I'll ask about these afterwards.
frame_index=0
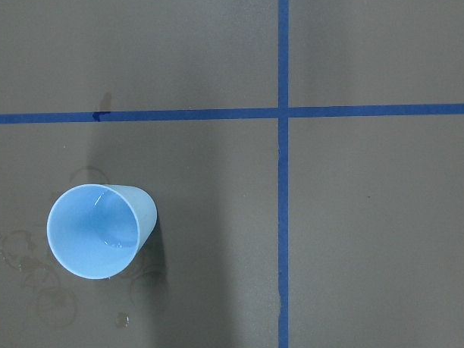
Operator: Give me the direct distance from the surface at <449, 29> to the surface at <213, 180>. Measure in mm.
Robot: ~265 mm.
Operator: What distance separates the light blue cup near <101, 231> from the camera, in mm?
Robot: ~351 mm.
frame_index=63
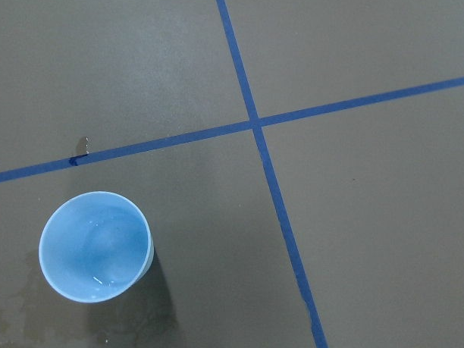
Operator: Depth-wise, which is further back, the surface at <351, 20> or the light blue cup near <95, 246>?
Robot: The surface at <351, 20>.
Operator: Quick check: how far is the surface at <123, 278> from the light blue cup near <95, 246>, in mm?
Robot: ~39 mm.
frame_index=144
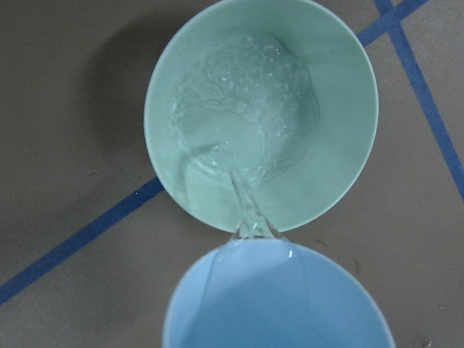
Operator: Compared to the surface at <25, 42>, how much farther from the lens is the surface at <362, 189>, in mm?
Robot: ~64 mm.
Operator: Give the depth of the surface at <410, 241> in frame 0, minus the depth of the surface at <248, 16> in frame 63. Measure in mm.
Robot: -70 mm.
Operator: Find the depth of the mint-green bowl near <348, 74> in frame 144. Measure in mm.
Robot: ~186 mm.
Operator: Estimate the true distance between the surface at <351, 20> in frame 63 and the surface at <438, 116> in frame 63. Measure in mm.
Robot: ~151 mm.
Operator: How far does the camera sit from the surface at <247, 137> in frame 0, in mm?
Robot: ~346 mm.
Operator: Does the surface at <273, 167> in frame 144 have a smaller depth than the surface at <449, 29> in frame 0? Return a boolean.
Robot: True
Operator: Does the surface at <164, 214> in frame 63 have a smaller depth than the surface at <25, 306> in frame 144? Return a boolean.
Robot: False
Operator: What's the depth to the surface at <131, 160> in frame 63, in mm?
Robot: ~352 mm.
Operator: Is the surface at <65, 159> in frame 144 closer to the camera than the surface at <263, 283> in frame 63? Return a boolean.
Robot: True
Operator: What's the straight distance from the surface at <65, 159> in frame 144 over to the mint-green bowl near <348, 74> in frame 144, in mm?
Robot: ~164 mm.
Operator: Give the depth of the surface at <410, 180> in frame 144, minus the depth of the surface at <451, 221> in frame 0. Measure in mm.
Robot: -86 mm.
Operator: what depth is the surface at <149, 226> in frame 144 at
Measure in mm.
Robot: ~220 mm.
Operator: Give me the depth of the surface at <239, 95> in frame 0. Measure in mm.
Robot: ~344 mm.
